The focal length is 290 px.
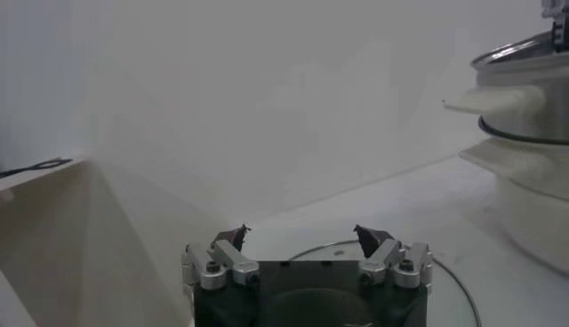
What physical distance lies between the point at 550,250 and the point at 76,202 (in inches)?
31.42

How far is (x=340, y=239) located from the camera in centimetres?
48.0

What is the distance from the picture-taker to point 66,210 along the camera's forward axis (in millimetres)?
635

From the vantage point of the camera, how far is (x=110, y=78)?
1.846 feet

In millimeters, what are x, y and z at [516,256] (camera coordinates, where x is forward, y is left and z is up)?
(333, -265, -105)

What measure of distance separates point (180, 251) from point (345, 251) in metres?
0.42

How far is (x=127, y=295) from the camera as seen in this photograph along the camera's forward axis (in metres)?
0.71

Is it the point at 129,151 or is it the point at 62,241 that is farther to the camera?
the point at 62,241

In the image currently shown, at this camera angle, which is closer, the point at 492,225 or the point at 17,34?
the point at 492,225

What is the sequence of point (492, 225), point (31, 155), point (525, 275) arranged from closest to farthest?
point (525, 275) → point (492, 225) → point (31, 155)

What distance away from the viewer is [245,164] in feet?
2.06

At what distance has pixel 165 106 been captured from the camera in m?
0.58

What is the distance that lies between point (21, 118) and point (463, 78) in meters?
0.90

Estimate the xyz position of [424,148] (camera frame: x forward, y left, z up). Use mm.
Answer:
(636, -303, 35)

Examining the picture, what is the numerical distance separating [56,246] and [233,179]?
43.8 cm

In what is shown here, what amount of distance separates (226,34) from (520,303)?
578mm

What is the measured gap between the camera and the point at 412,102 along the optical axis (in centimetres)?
60.7

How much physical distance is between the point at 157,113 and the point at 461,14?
630 millimetres

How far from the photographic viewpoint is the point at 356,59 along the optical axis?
0.58 metres

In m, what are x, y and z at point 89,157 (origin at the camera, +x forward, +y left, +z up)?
(0.605, 0.410, 0.015)

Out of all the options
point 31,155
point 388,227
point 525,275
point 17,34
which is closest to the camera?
point 525,275

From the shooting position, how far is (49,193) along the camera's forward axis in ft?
2.04

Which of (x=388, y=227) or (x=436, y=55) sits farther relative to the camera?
(x=436, y=55)
